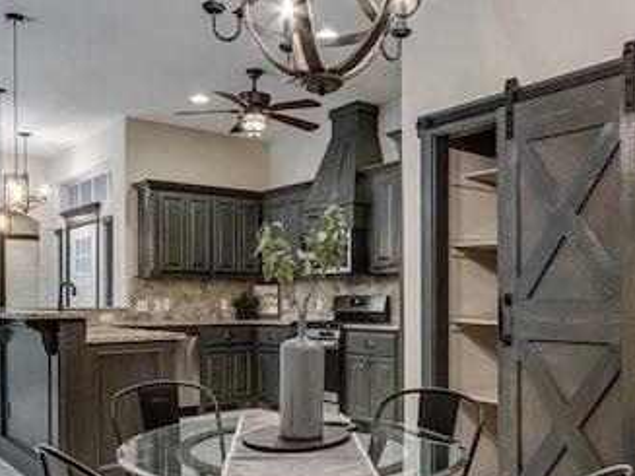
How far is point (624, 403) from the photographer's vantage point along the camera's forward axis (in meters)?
2.89

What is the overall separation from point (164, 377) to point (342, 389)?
2027 mm

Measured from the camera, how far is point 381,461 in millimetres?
1892

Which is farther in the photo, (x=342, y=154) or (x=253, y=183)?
(x=253, y=183)

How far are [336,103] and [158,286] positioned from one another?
8.60 feet

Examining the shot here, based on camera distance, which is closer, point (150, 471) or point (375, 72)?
point (150, 471)

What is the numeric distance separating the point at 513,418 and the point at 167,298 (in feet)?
14.6

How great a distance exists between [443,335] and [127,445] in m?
2.19

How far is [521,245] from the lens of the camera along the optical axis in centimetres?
331

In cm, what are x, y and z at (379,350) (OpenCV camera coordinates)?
(50, 95, 543)

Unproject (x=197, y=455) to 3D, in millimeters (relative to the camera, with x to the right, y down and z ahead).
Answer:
(-375, 676, 1924)

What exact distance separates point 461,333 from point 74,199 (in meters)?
5.81

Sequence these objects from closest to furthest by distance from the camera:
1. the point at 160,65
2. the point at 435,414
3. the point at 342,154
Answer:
the point at 435,414
the point at 160,65
the point at 342,154

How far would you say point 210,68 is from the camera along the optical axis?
5.49 metres

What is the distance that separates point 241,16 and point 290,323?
4752mm

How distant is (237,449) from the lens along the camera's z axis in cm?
186

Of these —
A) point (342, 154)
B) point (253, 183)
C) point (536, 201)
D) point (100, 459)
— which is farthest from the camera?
point (253, 183)

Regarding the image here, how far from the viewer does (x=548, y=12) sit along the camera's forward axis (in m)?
3.32

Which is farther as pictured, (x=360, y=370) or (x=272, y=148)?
(x=272, y=148)

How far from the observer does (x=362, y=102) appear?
640 cm

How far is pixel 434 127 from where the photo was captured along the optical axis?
3.79 meters

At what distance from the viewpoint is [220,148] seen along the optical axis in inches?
293

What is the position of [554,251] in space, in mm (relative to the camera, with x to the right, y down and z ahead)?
(1069, 78, 3170)
